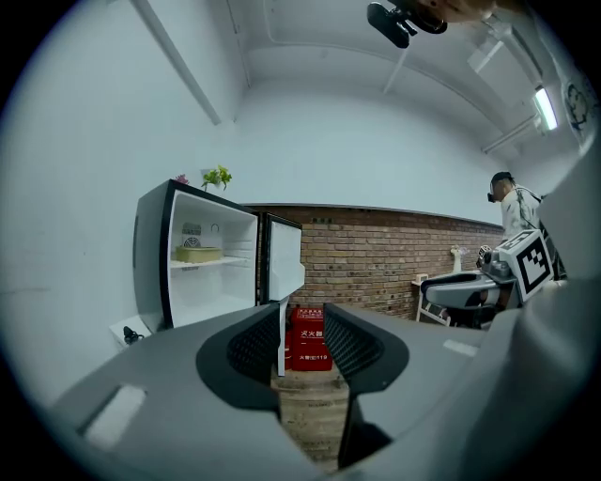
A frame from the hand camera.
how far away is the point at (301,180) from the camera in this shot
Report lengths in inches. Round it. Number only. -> 43
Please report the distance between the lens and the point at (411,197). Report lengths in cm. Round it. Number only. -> 105
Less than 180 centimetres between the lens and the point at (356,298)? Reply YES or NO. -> YES
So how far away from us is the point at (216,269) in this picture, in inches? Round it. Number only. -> 25
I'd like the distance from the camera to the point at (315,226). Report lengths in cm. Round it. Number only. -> 122
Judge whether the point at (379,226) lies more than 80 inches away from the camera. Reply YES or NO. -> NO
